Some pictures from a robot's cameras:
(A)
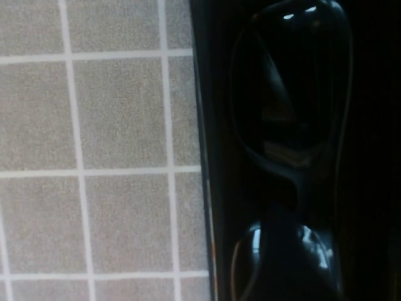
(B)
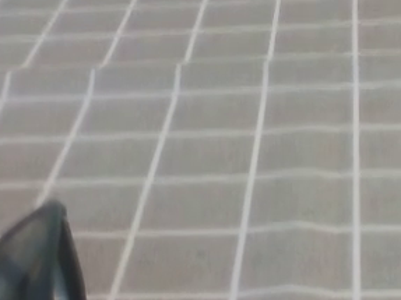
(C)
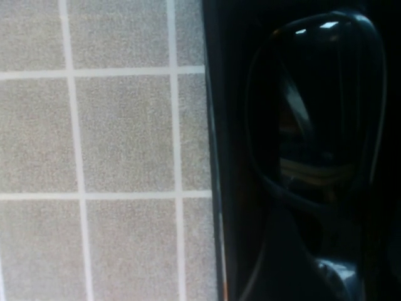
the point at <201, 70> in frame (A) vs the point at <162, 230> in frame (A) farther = the point at <162, 230> in frame (A)
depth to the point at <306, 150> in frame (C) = 14 centimeters
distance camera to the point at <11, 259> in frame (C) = 16 centimeters
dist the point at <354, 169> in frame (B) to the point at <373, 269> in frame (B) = 7 centimeters
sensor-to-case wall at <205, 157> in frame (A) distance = 16 centimeters
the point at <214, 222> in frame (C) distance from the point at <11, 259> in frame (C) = 9 centimeters
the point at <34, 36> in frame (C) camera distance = 15 centimeters
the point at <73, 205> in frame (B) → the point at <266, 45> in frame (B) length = 17 centimeters
